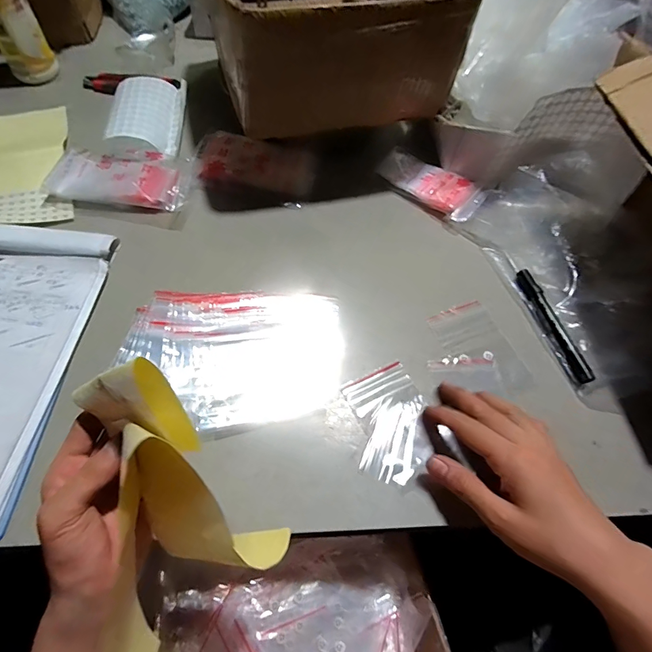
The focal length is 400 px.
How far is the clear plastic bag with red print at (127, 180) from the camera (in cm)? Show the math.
Edges: (48, 174), (190, 186)
Physical size across the line of sight ≈ 17.8 cm
Size in the image = sqrt((190 - 48)^2 + (186 - 174)^2) = 143 px
Depth = focal length * physical size / size in the image = 400 * 17.8 / 143 = 49.8 cm
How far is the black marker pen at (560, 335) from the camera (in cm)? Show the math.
Edges: (517, 271), (587, 384)
Physical size across the line of sight ≈ 14.0 cm
Size in the image = sqrt((587 - 517)^2 + (384 - 271)^2) = 133 px
Depth = focal length * physical size / size in the image = 400 * 14.0 / 133 = 42.1 cm
